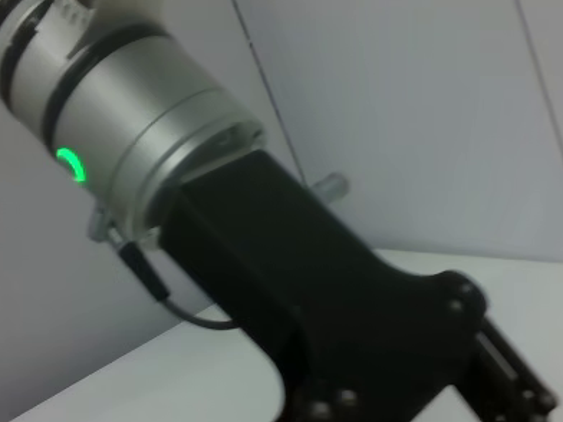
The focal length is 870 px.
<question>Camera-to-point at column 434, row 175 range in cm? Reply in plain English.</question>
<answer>The point at column 434, row 175 appears at a camera distance of 77.3 cm.</answer>
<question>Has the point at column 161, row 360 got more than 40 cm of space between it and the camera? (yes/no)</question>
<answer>Yes.</answer>
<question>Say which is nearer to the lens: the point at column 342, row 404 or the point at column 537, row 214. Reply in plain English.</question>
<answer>Looking at the point at column 342, row 404 and the point at column 537, row 214, what sits nearer the lens is the point at column 342, row 404.</answer>
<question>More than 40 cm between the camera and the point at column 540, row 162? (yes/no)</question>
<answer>Yes.</answer>
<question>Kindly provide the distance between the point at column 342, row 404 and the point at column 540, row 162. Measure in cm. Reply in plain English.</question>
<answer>The point at column 540, row 162 lies at a distance from the point at column 342, row 404 of about 45.3 cm.</answer>
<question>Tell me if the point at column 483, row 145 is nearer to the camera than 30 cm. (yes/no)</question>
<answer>No.</answer>
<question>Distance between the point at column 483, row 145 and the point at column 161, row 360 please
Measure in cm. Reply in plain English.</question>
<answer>The Euclidean distance from the point at column 483, row 145 to the point at column 161, row 360 measures 36.8 cm.</answer>
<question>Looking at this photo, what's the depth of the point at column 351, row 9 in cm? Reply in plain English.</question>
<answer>The point at column 351, row 9 has a depth from the camera of 77.6 cm.</answer>
